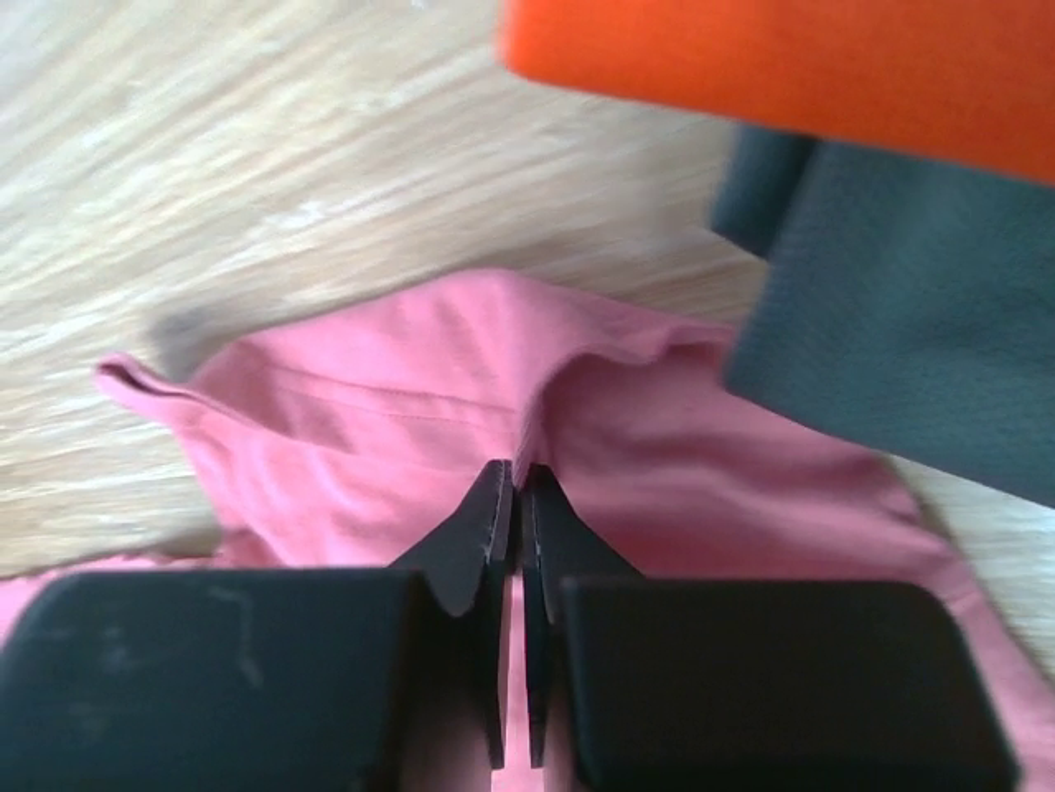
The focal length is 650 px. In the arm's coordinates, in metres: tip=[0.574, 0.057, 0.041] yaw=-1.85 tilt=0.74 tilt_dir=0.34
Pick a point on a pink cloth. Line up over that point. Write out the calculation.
Pink cloth: pixel (335, 433)
Going straight down, the gripper lands at: (551, 448)
Error right in the image ≈ -0.065 m
Error up in the image ≈ -0.004 m
Image right, in the arm's axes = (cos(yaw), sin(yaw)) = (cos(-1.85), sin(-1.85)) = (-0.276, -0.961)
Image up, in the arm's axes = (-sin(yaw), cos(yaw)) = (0.961, -0.276)
Move = error right × image right + error up × image up = -0.065 × (-0.276, -0.961) + (-0.004) × (0.961, -0.276) = (0.014, 0.064) m
Target = tip + move = (0.574, 0.057) + (0.014, 0.064) = (0.588, 0.121) m
Distance to move = √(0.014² + 0.064²) = 0.066 m
Lined up already (within 0.02 m)? 0.066 ≥ 0.02, so no
